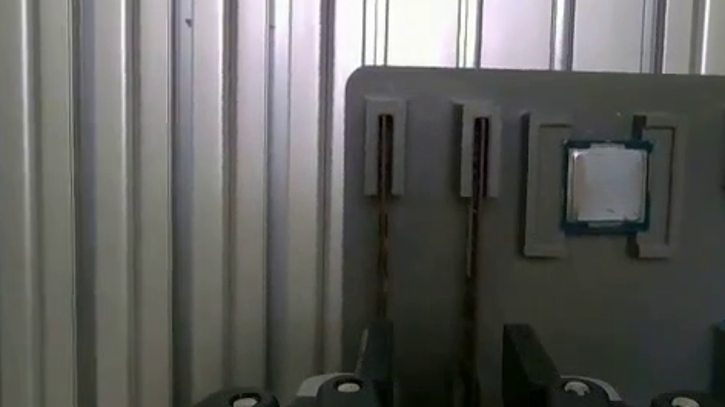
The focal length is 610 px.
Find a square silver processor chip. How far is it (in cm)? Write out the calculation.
Location: (605, 171)
Edges: (606, 143), (606, 226)
Size in pixels = 226 − 143 = 83 px
Actual size ≈ 3.3 cm
Depth = focal length × actual size ÷ size in pixels = 610 × 3.3 ÷ 83 = 24.3 cm
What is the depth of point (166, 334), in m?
0.26
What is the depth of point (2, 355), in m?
0.26
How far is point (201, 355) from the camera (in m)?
0.26
